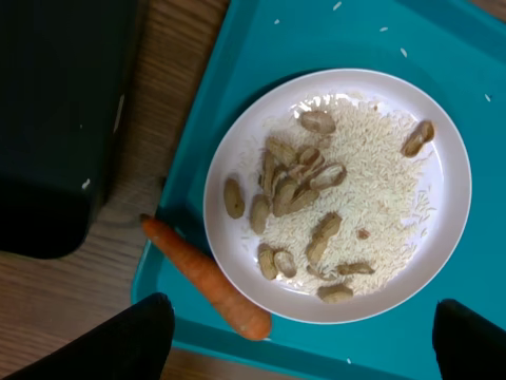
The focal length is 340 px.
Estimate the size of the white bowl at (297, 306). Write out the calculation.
Physical span: about 18.4 cm
Edge pixels: (205, 196), (470, 196)
Span in pixels = 470 - 205 = 265 px
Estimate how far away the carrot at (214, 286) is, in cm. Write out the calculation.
Physical span: about 12.4 cm
Edge pixels: (141, 217), (267, 336)
Span in pixels = sqrt((267 - 141)^2 + (336 - 217)^2) = 173 px
Depth = focal length * physical span / span in pixels = 340 * 12.4 / 173 = 24.4 cm
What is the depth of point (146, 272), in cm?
24.1
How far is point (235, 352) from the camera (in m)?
0.274
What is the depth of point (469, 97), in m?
0.240
